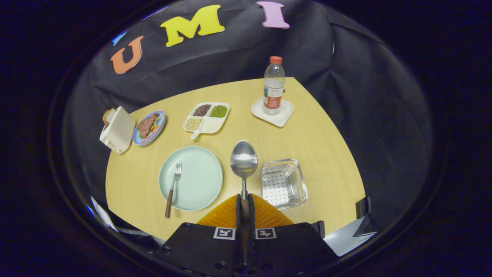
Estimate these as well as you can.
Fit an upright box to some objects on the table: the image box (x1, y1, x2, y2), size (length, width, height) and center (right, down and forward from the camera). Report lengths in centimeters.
- light green plate: [158, 146, 223, 211]; [21.4, 20.0, 2.1]; [-16.3, 12.5, 30.3] cm
- white divided tray: [183, 102, 230, 139]; [15.7, 15.3, 1.7]; [-13.8, -6.7, 42.8] cm

